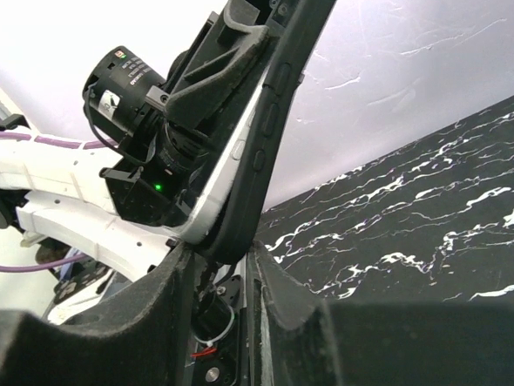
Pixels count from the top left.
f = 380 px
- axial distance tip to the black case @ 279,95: 26mm
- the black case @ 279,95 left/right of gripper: right
